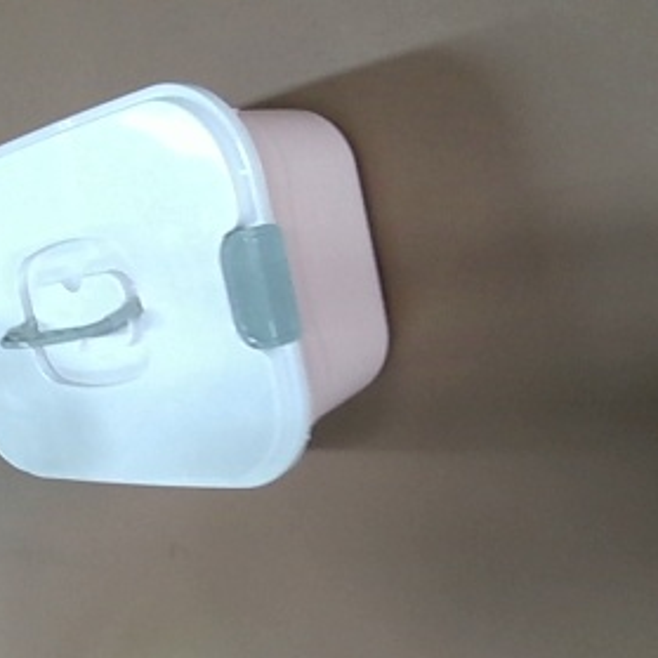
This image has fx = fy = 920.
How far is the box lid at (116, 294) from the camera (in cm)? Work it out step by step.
Real size ≈ 23.6 cm
Edges: (65, 120), (172, 484)
Size in pixels = √((172 − 65)² + (484 − 120)²) = 379 px
Distance = focal length × real size / size in pixels = 920 × 23.6 / 379 = 57.3 cm
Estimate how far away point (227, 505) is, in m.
0.791
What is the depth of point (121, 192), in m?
0.539
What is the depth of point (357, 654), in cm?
73.9
